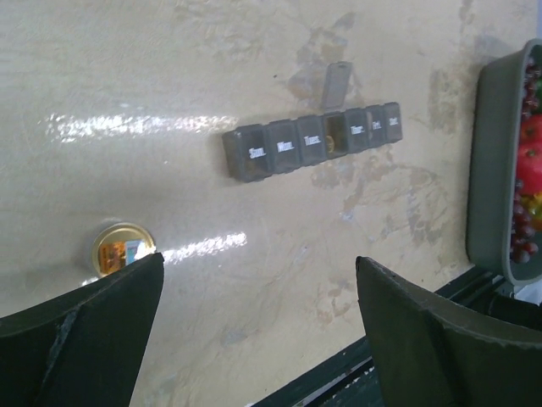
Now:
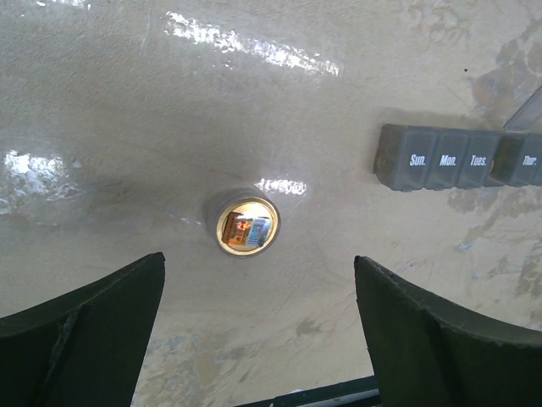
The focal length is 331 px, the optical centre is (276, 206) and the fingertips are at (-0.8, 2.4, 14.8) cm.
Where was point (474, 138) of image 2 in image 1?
[300, 123]
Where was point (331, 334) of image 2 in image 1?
[258, 335]
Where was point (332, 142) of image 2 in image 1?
[181, 160]
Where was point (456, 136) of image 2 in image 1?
[282, 125]
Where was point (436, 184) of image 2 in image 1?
[284, 168]
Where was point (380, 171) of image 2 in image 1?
[234, 172]
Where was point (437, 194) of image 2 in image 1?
[298, 179]
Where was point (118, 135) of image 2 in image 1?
out of view
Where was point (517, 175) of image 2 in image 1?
[354, 144]
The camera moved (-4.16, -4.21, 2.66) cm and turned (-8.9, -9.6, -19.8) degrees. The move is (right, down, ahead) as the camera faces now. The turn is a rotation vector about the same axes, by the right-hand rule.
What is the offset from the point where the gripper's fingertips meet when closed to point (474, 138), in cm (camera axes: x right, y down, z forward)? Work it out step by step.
Match in image 1: (300, 123)
Lens distortion: small
Corrected for the turn = (300, 123) rotated by (8.9, 9.6, 19.8) degrees = (397, 87)
Shift in x = 397 - 474 = -77 px
Pixels from centre = 397 - 276 = 121 px
Depth = (focal length × move right - pixels from centre × move ahead) / shift = (331 × (-4.16) - 121 × 2.66) / (-77) = (-1376.96 - 321.86) / (-77) = -1698.82 / (-77) = 22.1 cm
Right of the camera ≈ 13.4 cm
Down from the camera ≈ -4.6 cm
Offset = (right, down, depth) - fingertips = (13.4, -4.6, 22.1) - (-0.8, 2.4, 14.8) = (14.2, -7.0, 7.3) cm
Between the fingers? no
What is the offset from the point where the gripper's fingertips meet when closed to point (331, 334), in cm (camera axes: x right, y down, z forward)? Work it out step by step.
Match in image 1: (258, 335)
Lens distortion: small
Corrected for the turn = (258, 335) rotated by (8.9, 9.6, 19.8) degrees = (280, 275)
Shift in y = 275 - 334 = -59 px
Pixels from centre = 275 - 206 = 69 px
Depth = (focal length × move down - pixels from centre × move ahead) / shift = (331 × (-4.21) - 69 × 2.66) / (-59) = (-1393.51 - 183.54) / (-59) = -1577.05 / (-59) = 26.7 cm
Right of the camera = (x - centre x) × depth / focal length = (331 - 276) × 26.7 / 331 = 4.4 cm
Down from the camera = (y - centre y) × depth / focal length = (334 - 206) × 26.7 / 331 = 10.3 cm
Offset = (right, down, depth) - fingertips = (4.4, 10.3, 26.7) - (-0.8, 2.4, 14.8) = (5.2, 7.9, 11.9) cm
Between the fingers? no
